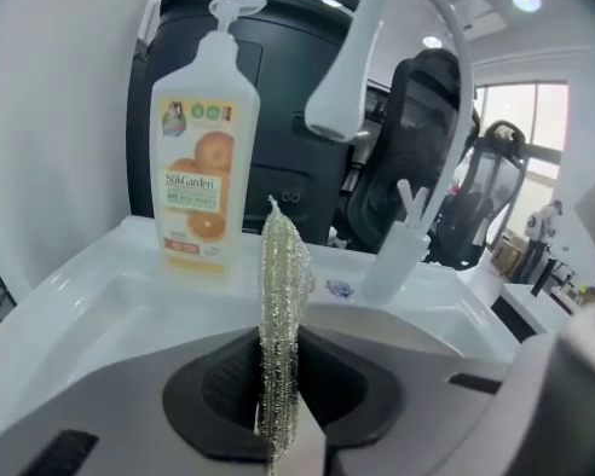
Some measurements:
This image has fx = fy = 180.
Distance from the soap bottle located at column 201, row 167 to pixel column 371, row 236? Measure in millimetres. Not visible? Then just say 'skip'.
Approx. 627 mm
